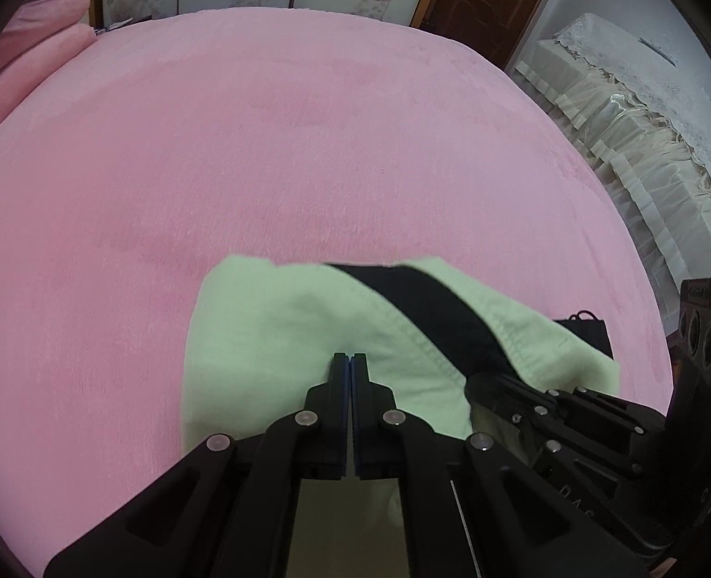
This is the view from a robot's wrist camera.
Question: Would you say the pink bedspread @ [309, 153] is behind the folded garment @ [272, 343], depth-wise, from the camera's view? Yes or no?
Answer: yes

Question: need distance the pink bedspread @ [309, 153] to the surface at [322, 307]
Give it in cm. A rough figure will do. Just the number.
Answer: 17

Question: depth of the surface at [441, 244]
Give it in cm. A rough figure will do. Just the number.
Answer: 22

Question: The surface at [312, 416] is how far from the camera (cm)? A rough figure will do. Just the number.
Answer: 8

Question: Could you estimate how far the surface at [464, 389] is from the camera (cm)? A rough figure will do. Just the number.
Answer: 14

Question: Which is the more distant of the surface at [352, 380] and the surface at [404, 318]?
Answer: surface at [404, 318]

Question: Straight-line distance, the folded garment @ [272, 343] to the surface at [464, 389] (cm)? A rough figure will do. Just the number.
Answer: 11

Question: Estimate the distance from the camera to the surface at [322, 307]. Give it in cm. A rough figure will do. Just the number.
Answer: 13

